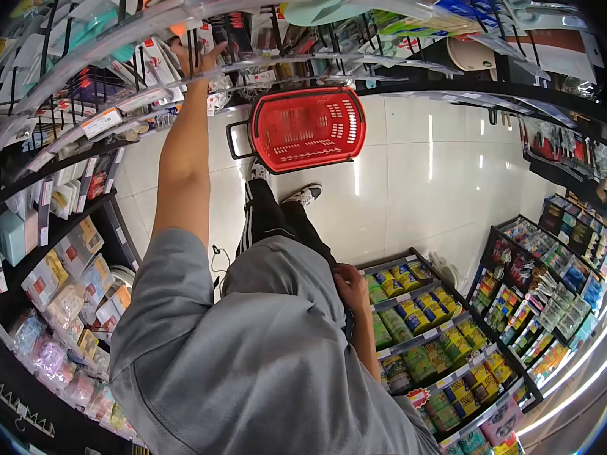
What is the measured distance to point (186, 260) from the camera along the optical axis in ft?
0.62

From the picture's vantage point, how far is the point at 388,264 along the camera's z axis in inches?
62.77

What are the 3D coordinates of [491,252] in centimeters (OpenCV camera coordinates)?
(201.1, 26.7, 188.2)

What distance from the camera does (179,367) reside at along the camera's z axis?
11.6 centimetres

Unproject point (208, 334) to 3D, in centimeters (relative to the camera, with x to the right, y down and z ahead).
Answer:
(-7.2, 8.2, 15.3)

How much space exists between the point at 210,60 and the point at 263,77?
1.797ft

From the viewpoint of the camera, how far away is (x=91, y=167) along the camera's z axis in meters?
0.61

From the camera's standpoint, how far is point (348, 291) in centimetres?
51.8

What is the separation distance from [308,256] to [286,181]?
87.9 cm

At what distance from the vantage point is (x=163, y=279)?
6.48 inches

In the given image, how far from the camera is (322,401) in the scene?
0.510ft

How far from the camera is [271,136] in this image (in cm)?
111.8

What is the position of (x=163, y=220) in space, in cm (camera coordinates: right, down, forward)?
(-15.4, -0.8, 22.4)

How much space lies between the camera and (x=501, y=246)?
1653mm

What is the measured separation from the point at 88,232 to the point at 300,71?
1287 mm

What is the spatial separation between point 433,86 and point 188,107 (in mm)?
682
